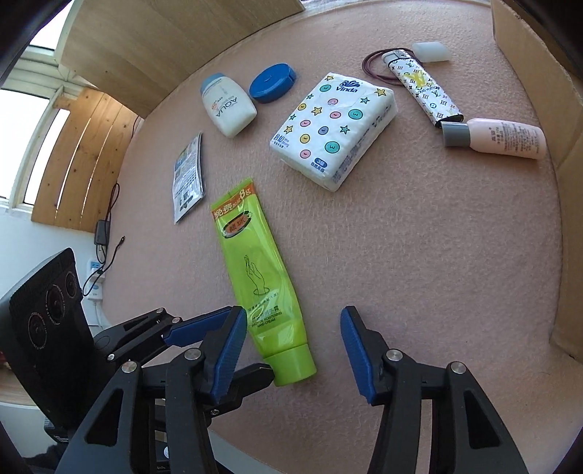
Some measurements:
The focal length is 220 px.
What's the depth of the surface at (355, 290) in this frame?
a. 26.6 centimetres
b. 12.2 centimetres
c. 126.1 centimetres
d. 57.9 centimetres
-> b.
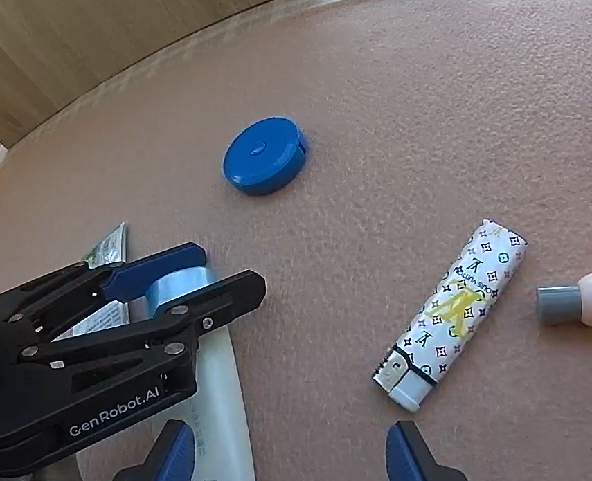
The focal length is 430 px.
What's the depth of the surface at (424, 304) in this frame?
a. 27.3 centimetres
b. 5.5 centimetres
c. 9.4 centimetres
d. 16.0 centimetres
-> d.
